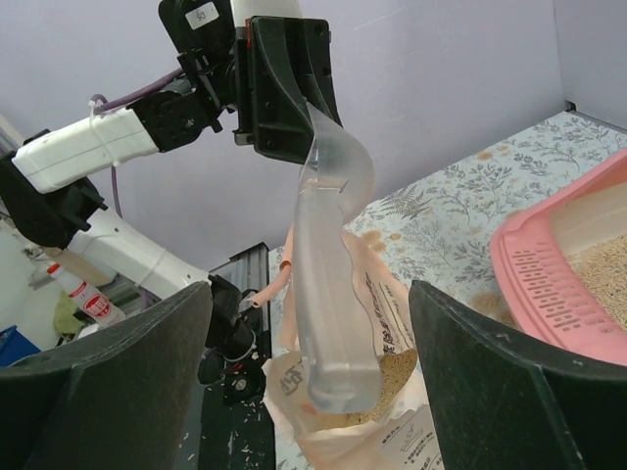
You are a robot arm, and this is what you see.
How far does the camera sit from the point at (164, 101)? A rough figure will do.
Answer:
about 0.38m
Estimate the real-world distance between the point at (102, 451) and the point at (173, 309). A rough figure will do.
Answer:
about 0.04m
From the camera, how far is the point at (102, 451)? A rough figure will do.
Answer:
about 0.07m
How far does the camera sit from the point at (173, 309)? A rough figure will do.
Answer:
about 0.11m
